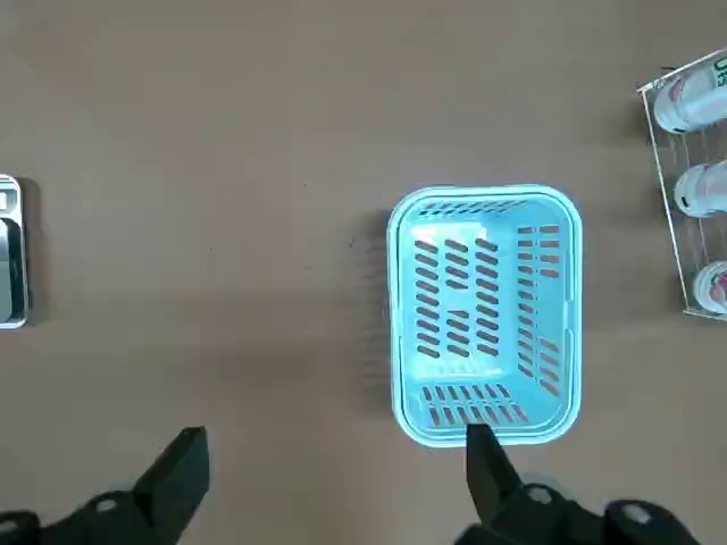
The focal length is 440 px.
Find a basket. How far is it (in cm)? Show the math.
Position in the image: (398, 317)
Opposite edges: (390, 316), (582, 316)
Size in pixels = 582 - 390 = 192 px
Real size ≈ 19.9 cm
Distance = focal length × real size / size in pixels = 440 × 19.9 / 192 = 45.6 cm
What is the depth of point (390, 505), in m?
0.627
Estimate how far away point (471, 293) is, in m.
0.599
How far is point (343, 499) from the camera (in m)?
0.626
